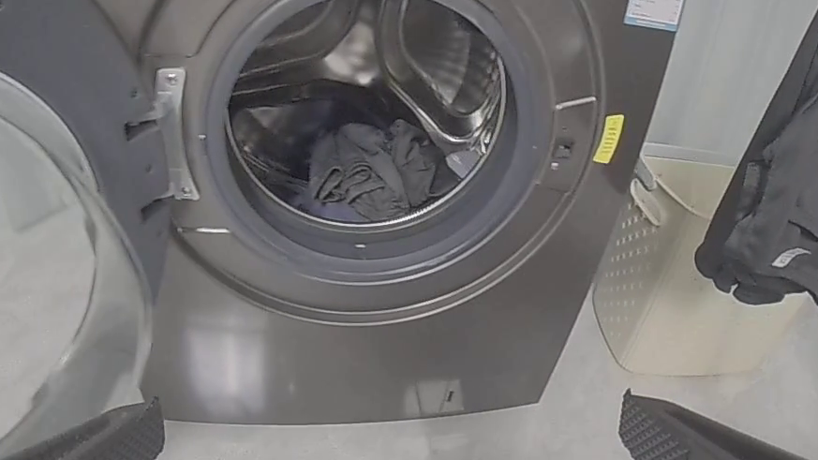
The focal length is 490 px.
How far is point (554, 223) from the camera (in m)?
0.529
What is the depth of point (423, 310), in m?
0.565
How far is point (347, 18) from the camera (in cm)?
66.6
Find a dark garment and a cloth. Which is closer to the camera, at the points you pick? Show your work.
Dark garment: pixel (804, 195), depth ~ 34.0 cm
Cloth: pixel (366, 175), depth ~ 62.2 cm
Compare the depths: 34.0 < 62.2
Answer: dark garment
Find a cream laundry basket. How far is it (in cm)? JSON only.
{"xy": [666, 320], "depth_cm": 71.7}
